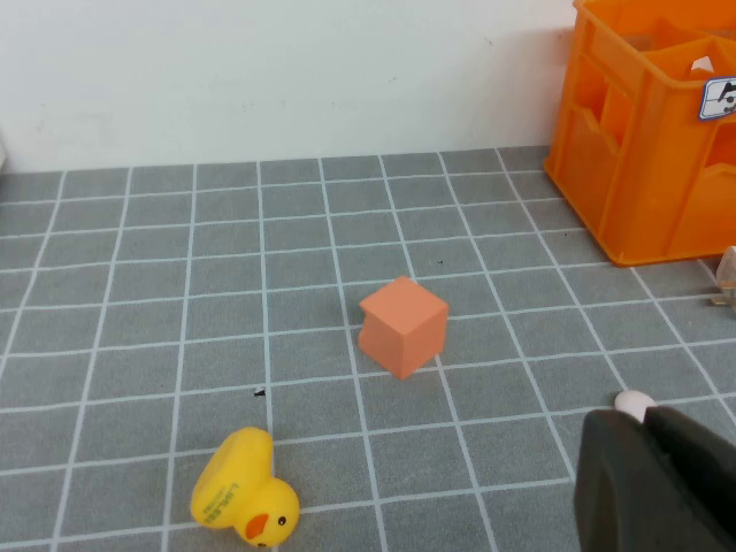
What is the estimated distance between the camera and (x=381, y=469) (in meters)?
0.350

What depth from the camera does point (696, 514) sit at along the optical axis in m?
0.080

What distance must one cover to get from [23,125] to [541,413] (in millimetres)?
437

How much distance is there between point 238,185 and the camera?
0.551m

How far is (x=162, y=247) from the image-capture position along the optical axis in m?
0.490

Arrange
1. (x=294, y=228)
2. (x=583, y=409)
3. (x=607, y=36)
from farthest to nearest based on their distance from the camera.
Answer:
1. (x=294, y=228)
2. (x=607, y=36)
3. (x=583, y=409)

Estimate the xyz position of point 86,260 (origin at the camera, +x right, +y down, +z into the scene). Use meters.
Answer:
(-0.190, -0.018, 0.479)

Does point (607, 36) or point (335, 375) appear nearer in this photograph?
point (335, 375)

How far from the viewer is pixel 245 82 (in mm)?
533

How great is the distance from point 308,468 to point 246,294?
0.141 m

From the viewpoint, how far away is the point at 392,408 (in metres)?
0.379

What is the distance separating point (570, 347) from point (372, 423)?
0.132 metres

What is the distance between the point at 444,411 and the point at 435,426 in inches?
0.46

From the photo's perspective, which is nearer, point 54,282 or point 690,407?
point 690,407

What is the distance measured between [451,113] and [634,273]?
199mm

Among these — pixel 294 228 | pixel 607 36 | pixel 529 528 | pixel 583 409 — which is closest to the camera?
pixel 529 528

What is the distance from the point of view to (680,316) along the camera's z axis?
1.432 feet

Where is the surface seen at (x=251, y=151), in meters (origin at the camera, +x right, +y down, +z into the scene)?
(-0.092, -0.112, 0.573)

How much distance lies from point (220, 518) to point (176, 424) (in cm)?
8.6

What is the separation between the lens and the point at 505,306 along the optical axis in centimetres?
44.4

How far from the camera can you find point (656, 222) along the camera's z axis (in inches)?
17.81

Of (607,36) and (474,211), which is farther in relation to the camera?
(474,211)

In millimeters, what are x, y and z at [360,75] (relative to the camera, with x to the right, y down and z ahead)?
(-2, -164, 539)
